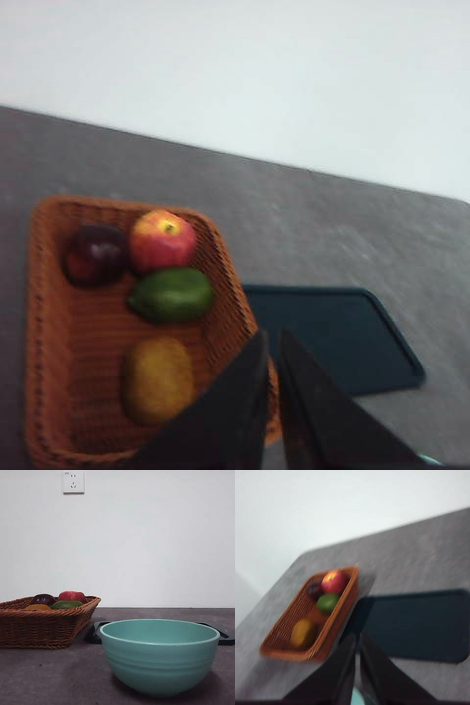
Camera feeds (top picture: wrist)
Query: Looking at the wrist camera feed, what's the up/down separation between the golden oval fruit @ (x=157, y=380) and the gripper's pointing line? Report lengths in inches.
Result: Down 6.3 inches.
Query: Where is the dark purple fruit @ (x=95, y=254) left-right relative to the gripper fingers, and how far? Report lengths in inches.
Result: Left 6.8 inches.
Query: How far sideways must you move the gripper to be aligned with the red apple @ (x=161, y=240)? Report lengths in inches.
Result: Left 4.6 inches.
Query: With 10 inches more along my pointing direction, would I still be short of the red apple @ (x=161, y=240)? True or false?
Result: True.
